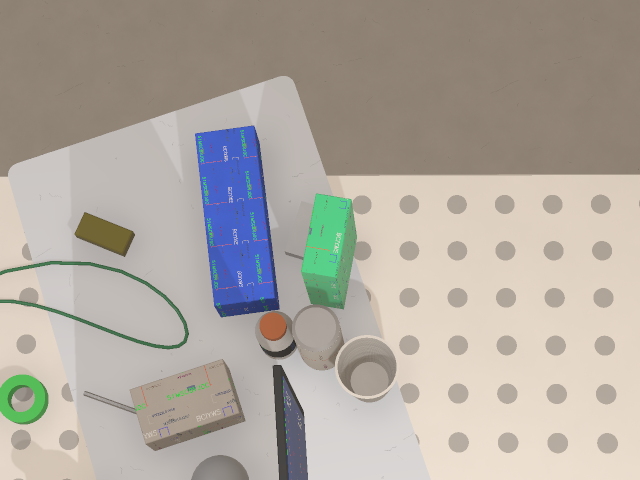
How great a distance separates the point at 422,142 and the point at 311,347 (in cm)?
118.5

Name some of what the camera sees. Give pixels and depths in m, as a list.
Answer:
- box (187, 405): 1.859 m
- bottle (275, 335): 1.849 m

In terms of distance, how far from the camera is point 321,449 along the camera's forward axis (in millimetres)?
1909

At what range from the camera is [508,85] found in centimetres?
295.1

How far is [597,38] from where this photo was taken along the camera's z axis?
2.96m

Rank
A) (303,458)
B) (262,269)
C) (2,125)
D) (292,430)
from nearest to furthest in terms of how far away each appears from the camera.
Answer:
(292,430) → (303,458) → (262,269) → (2,125)

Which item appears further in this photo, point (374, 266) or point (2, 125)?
point (2, 125)

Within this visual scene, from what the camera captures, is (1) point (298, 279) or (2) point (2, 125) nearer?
(1) point (298, 279)

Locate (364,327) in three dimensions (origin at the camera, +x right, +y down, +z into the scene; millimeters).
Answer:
(52, 103, 1941)

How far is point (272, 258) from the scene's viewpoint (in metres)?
1.94

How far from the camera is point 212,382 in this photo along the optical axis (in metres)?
1.86

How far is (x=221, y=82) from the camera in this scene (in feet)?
9.79

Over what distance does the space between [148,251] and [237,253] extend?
13.5cm

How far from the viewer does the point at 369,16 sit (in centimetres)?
299.7

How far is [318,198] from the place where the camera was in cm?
179.9

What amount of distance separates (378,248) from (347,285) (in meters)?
0.06

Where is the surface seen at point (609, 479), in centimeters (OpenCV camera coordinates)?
(33.0, 27.3, 188.3)

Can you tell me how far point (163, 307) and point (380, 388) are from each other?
27.5 centimetres
